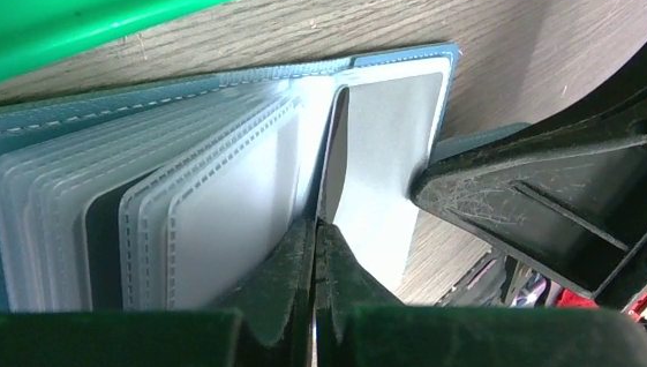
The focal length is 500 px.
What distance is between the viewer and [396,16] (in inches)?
5.65

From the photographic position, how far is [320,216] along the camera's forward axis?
0.481 feet

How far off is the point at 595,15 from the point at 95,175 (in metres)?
0.30

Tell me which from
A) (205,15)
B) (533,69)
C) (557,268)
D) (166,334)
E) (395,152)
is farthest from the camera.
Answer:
(533,69)

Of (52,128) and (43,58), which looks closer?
(43,58)

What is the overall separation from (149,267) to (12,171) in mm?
26

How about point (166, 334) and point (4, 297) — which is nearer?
point (166, 334)

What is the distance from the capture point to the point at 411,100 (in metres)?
0.16

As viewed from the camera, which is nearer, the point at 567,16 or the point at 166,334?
the point at 166,334

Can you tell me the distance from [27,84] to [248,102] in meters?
0.04

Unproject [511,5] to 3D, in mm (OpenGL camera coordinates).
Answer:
(75, 71, -197)

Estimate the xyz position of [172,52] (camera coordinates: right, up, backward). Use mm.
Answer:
(-29, 25, -95)

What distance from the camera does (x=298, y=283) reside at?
95 mm

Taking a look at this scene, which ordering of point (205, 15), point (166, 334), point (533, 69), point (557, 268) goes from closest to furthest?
point (166, 334) → point (205, 15) → point (557, 268) → point (533, 69)

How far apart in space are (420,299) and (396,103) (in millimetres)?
143

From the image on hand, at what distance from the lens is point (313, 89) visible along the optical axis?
126mm

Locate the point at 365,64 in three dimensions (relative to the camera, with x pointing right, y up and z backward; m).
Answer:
(0.012, 0.034, -0.140)

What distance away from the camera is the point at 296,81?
0.399 ft

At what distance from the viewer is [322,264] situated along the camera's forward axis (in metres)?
0.11

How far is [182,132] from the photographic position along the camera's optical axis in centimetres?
9.2

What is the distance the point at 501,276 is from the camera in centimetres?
36.6

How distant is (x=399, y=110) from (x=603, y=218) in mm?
94
